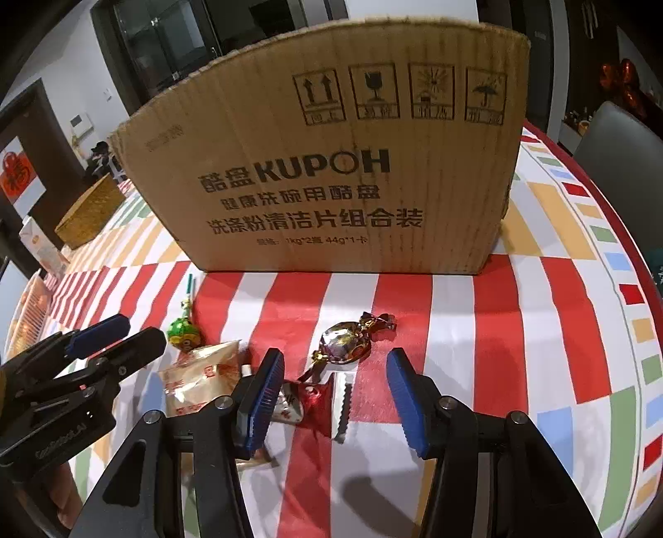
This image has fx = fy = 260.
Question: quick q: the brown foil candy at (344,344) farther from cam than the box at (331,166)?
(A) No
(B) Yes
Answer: (B)

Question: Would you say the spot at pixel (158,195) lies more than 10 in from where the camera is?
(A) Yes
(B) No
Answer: (B)

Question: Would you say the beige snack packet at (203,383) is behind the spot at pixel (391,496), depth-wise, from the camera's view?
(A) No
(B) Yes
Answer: (B)

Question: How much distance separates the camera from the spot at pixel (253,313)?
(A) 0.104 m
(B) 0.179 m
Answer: (B)

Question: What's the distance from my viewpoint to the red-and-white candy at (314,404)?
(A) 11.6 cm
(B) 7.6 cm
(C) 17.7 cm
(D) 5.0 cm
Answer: (A)

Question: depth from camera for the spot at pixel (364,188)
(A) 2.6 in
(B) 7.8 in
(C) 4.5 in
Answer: (C)

